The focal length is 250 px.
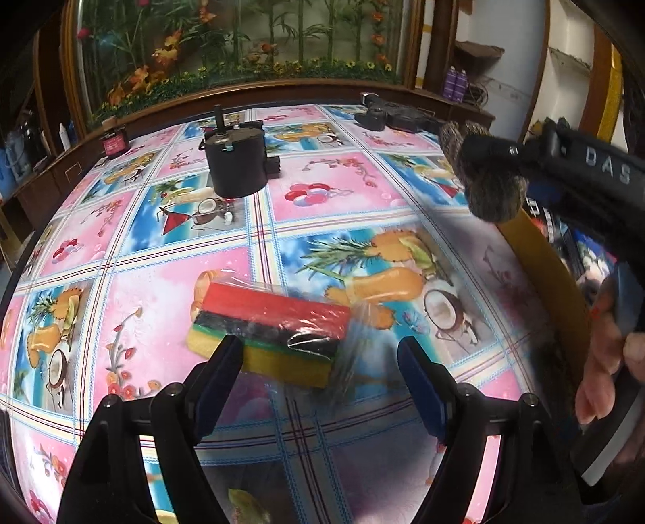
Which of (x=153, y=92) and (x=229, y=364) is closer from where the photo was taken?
(x=229, y=364)

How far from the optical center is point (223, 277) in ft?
0.53

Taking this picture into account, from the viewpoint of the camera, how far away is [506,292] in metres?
0.16

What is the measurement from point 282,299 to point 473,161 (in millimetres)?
132

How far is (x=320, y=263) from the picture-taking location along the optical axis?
172 mm

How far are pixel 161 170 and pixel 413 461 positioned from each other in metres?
0.40

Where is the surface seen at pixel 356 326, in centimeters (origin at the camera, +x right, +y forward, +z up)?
(2.1, 14.3, -3.2)

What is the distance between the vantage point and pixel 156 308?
142 millimetres

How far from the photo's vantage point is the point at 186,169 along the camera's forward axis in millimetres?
267

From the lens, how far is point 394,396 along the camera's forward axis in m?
0.12

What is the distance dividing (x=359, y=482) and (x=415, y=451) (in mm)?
32

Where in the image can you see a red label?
(115, 143)

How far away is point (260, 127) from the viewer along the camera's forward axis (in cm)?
20.6

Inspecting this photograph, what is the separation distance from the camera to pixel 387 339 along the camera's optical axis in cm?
13.7

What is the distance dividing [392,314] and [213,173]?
0.20 meters

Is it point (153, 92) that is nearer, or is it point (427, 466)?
point (427, 466)

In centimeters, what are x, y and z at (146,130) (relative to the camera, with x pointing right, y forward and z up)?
(-43.4, 43.0, 35.4)
